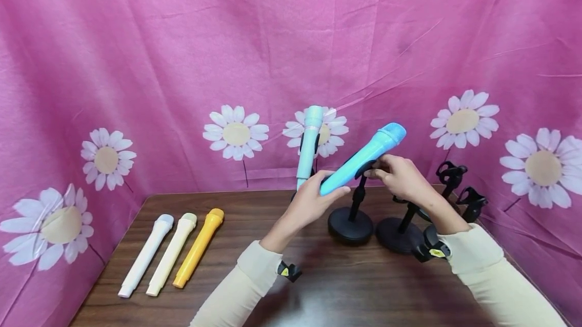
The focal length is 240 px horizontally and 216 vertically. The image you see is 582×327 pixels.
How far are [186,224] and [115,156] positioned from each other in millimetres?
290

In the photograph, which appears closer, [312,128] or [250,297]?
[250,297]

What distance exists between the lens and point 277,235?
1.328ft

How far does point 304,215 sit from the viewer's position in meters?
0.425

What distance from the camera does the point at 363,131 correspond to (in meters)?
0.688

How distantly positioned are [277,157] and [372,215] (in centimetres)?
32.7

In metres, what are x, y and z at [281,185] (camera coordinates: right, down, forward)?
(-0.032, 0.081, 0.781)

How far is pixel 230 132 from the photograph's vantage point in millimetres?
658

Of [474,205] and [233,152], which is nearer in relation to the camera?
[474,205]

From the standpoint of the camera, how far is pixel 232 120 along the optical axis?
2.099 ft

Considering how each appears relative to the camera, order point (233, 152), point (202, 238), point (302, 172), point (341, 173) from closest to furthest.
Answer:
1. point (341, 173)
2. point (302, 172)
3. point (202, 238)
4. point (233, 152)

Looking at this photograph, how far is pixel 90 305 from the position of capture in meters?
0.489

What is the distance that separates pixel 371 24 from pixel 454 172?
428 mm

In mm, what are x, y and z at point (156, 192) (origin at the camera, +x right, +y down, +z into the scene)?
(-454, 107, 763)

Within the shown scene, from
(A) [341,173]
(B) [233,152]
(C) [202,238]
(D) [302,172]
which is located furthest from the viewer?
(B) [233,152]

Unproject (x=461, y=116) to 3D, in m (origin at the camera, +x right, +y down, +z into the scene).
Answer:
(0.458, -0.142, 0.682)

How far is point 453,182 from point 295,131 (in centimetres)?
43.3

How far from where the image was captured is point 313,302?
1.675ft

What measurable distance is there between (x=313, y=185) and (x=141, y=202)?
0.608 metres

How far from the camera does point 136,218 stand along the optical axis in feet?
2.265

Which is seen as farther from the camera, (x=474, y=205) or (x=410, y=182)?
(x=474, y=205)

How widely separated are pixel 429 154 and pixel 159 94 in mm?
776

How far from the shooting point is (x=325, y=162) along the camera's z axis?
769 mm
